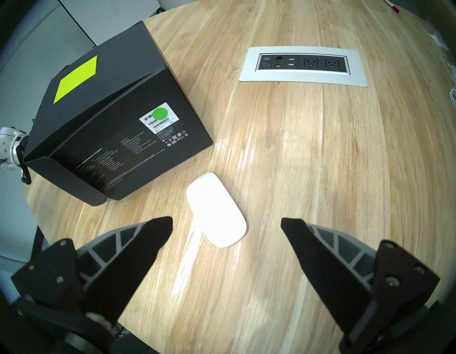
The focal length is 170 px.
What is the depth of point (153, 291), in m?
0.233
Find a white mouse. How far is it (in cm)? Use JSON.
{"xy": [217, 214], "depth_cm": 24.7}
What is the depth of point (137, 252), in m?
0.075
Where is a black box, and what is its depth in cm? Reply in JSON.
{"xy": [116, 122], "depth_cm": 18.1}
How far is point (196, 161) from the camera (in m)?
0.299
